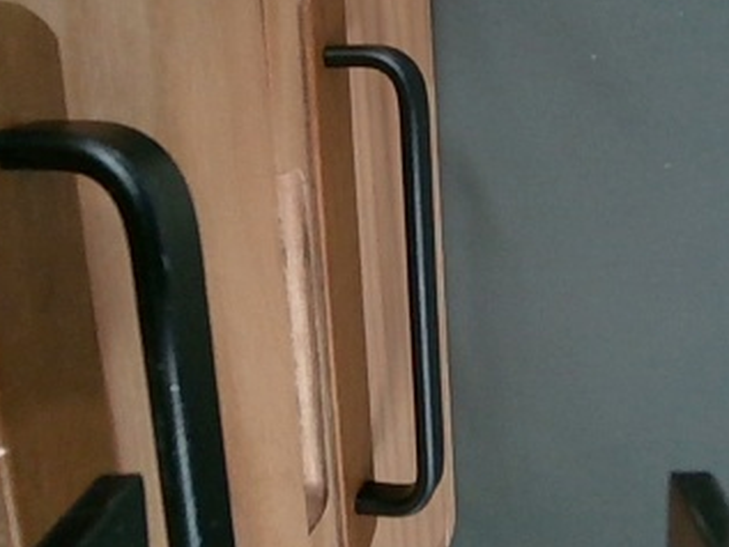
Question: Is the point at (187, 54) in front of the point at (454, 67), as seen from the camera? (Y/N)
Answer: Y

Question: depth of the point at (251, 166)
In cm, please. Just the number.
Answer: 25.1

Question: Depth of the point at (419, 33) from the viewer? In cm, please. Just the number.
Answer: 38.5

Question: Of the point at (504, 499) and the point at (438, 419), which sits deeper in the scene?
Answer: point at (504, 499)

Question: How much is the distance from the point at (419, 33) to the point at (187, 54)? In cm, please. Just the number.
Answer: 18.8

Question: What's the depth of the point at (238, 148) in this frame? In cm, please. Just the number.
Answer: 24.4

Question: Checking: how far is the point at (238, 148) from the point at (454, 67)? In cm, please. Just the number.
Answer: 19.1

